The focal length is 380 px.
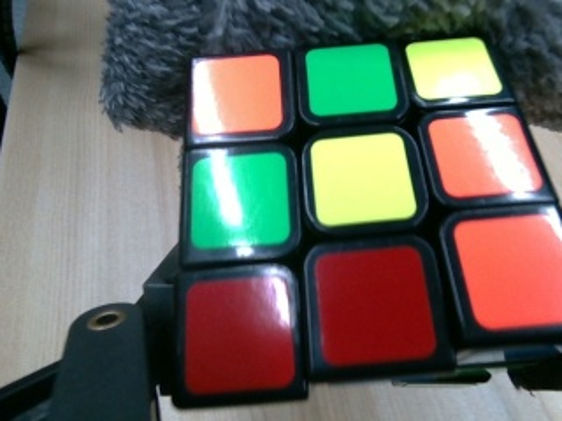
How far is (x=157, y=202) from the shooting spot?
0.210m

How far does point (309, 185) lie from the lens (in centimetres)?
7.1

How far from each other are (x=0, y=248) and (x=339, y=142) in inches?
7.65

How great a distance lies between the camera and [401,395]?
15.5cm

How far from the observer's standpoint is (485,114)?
0.235 feet

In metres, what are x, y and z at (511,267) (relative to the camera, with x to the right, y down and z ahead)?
(0.038, 0.010, 0.060)

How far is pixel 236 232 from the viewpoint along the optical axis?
7.0cm

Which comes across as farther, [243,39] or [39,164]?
[39,164]

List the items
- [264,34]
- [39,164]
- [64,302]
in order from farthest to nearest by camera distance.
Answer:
[39,164] → [64,302] → [264,34]

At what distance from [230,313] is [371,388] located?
0.388 feet

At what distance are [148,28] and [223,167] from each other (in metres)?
0.051

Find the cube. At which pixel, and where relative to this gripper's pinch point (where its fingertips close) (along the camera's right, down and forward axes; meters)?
(366, 211), offset (-0.004, -0.006, -0.043)

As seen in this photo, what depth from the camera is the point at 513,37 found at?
0.076 metres

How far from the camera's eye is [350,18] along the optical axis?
8.1cm

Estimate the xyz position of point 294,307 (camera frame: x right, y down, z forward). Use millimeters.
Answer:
(2, 16, 64)

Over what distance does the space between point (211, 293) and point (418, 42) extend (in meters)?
0.067

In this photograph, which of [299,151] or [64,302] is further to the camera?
[64,302]

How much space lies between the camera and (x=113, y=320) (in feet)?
0.234
